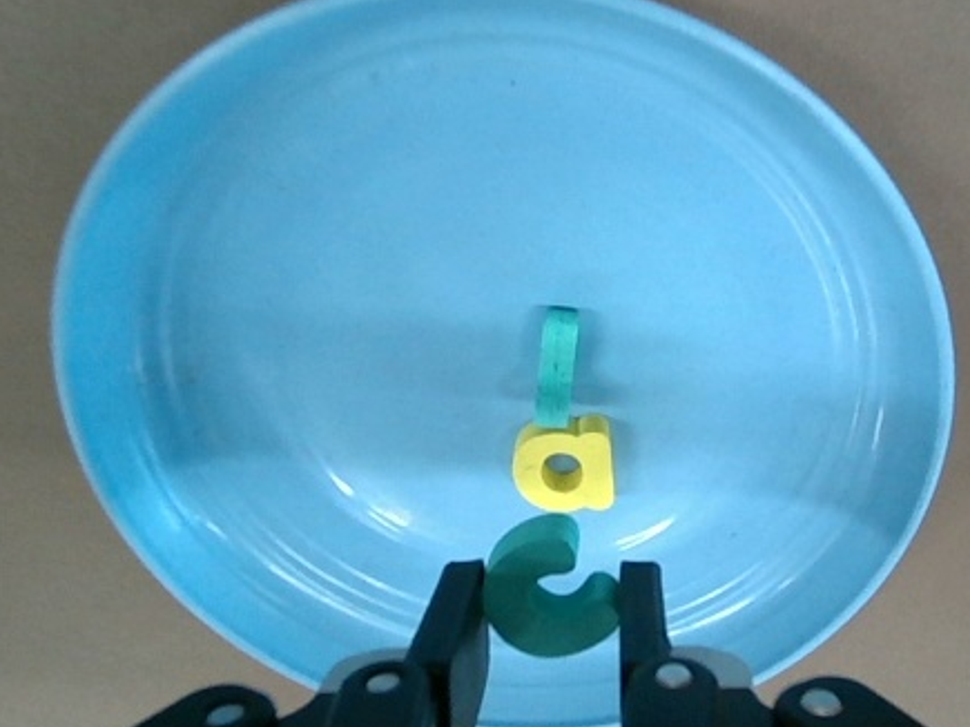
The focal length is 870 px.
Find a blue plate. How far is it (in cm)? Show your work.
Location: (288, 257)
Edges: (52, 330), (948, 326)
Apparent span = √((948 − 52)² + (330 − 326)²) = 896 px
Actual span ≈ 19.1 cm
Distance = focal length × actual span / apparent span = 870 × 19.1 / 896 = 18.5 cm
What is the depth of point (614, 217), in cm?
19.7
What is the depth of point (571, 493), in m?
0.222
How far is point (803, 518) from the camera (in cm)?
22.4
